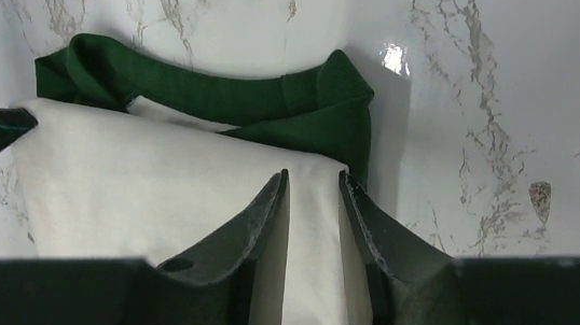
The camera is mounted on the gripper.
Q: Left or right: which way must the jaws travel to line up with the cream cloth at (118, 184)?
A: left
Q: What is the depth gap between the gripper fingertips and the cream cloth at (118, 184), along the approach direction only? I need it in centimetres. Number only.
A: 4.1
